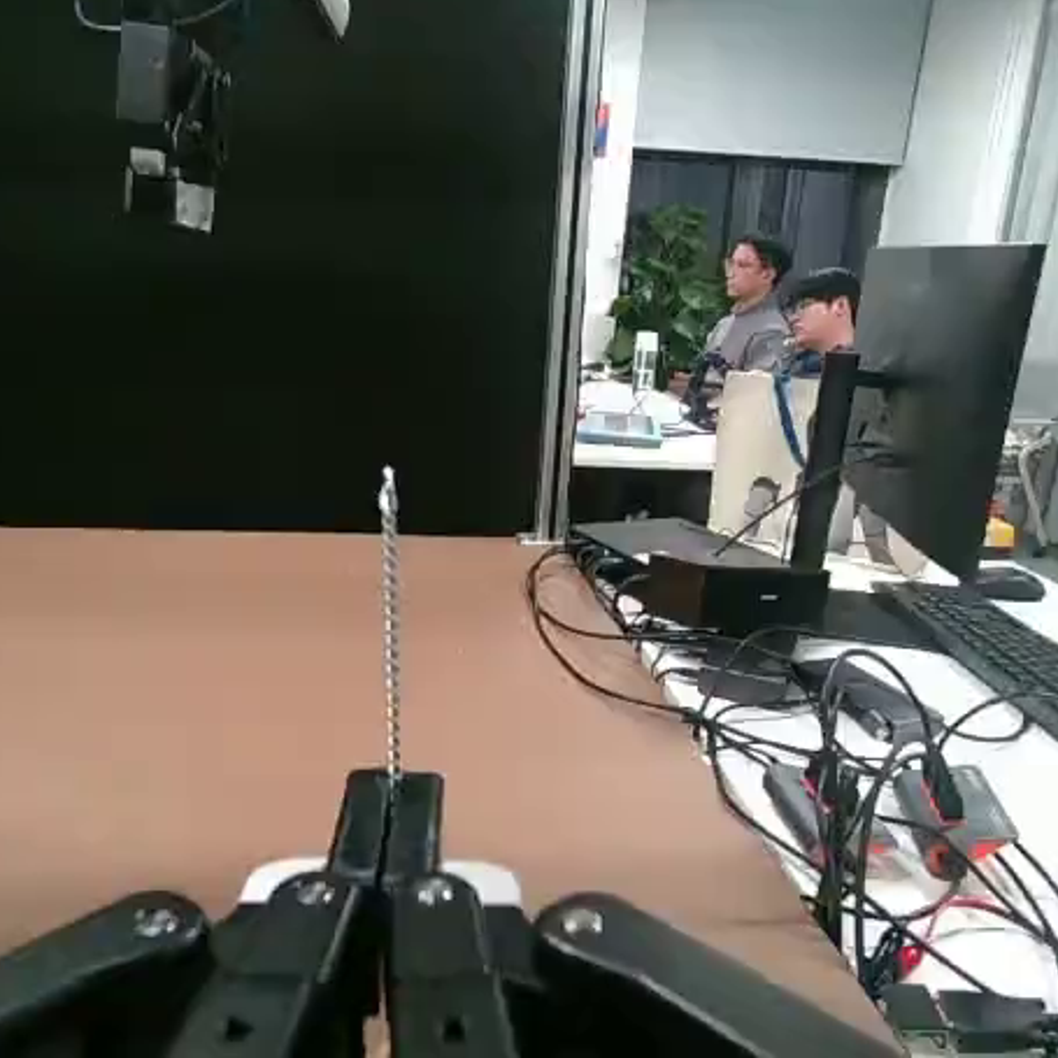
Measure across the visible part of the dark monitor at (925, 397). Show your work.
Physical size ≈ 30.9 cm
Endpoints: (897, 531), (958, 247)
Size in the image = √((958 − 897)² + (531 − 247)²) = 290 px
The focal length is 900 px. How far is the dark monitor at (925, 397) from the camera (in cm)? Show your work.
Distance = focal length × physical size ÷ size in the image = 900 × 30.9 ÷ 290 = 95.9 cm
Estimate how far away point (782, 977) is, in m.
0.527
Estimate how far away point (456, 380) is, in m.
1.295
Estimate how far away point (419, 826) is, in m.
0.131
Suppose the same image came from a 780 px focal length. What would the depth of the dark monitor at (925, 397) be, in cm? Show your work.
Distance = focal length × physical size ÷ size in the image = 780 × 30.9 ÷ 290 = 83.1 cm
